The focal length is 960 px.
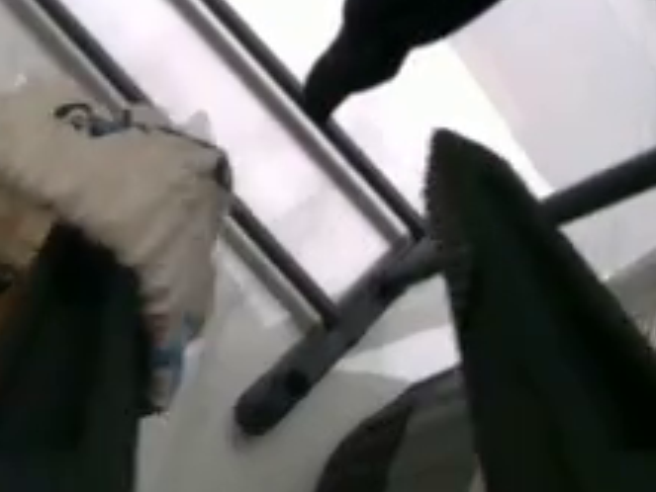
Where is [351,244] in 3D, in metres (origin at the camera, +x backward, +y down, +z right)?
(-1.023, -0.003, 0.023)

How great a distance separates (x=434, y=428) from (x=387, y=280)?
0.804 ft

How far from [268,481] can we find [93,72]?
0.435m

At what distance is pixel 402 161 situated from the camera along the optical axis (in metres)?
1.071

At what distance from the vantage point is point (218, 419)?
0.921m

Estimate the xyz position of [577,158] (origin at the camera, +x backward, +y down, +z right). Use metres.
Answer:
(-1.170, -0.105, 0.290)

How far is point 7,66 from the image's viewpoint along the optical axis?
2.965ft

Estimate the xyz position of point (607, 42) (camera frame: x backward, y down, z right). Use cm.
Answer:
(-123.3, -25.6, 34.5)

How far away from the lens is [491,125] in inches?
44.37

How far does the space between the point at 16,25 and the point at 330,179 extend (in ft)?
1.188

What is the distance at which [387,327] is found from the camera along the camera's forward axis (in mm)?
1027

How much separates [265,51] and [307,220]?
184 mm

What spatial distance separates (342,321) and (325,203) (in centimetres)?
13.7

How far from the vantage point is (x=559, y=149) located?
116.4cm

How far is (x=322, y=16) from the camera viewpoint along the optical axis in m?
1.066

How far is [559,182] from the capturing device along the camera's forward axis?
115.2 centimetres

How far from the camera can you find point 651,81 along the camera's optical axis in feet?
4.092
